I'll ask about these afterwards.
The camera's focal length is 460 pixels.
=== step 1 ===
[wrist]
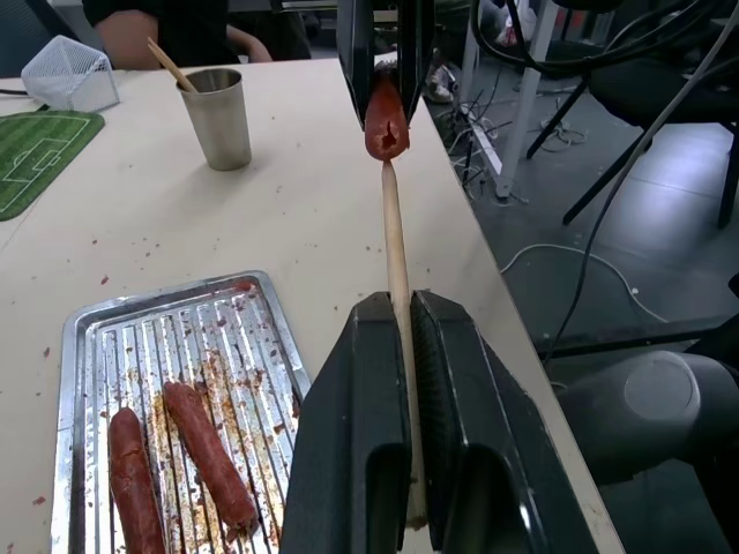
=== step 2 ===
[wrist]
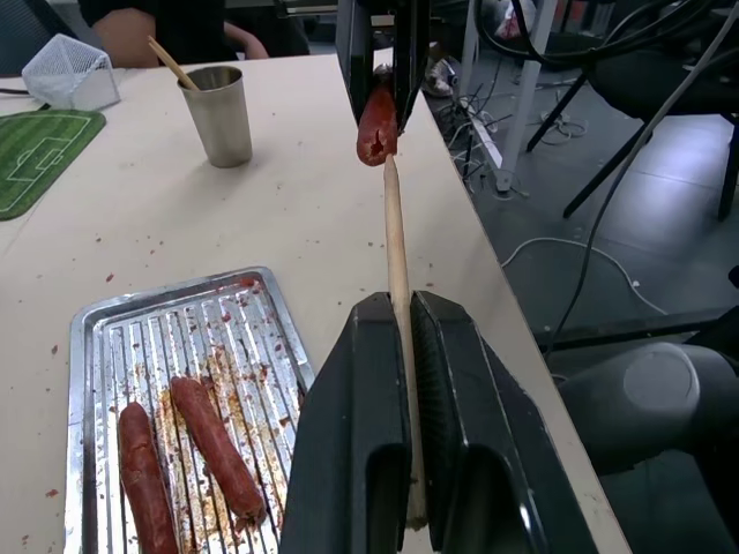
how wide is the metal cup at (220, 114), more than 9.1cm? no
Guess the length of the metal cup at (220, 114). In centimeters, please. 10.0cm
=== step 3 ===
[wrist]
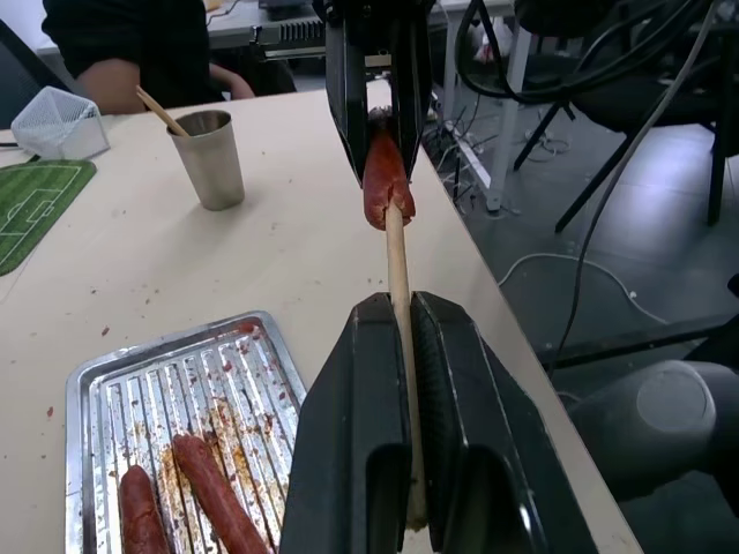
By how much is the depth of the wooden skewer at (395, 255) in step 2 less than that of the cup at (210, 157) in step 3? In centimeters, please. 34.1cm
